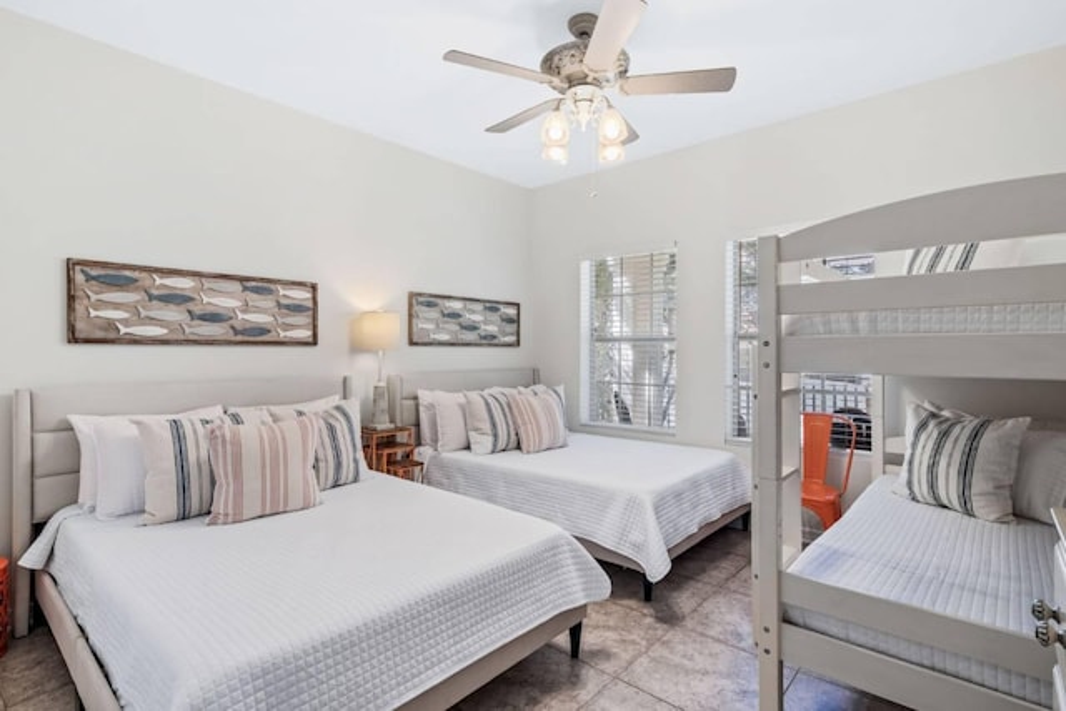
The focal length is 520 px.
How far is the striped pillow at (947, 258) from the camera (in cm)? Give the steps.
Edges: (908, 262), (975, 256)
True size ≈ 29.5 cm
Size in pixels = √((975 − 908)² + (262 − 256)²) = 67 px
Distance from the camera = focal length × true size ÷ size in pixels = 520 × 29.5 ÷ 67 = 229.0 cm
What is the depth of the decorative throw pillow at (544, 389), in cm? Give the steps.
Edges: (518, 387), (565, 409)
True size ≈ 40.1 cm
Size in pixels = √((565 − 518)² + (409 − 387)²) = 52 px
Distance from the camera = focal length × true size ÷ size in pixels = 520 × 40.1 ÷ 52 = 401.0 cm
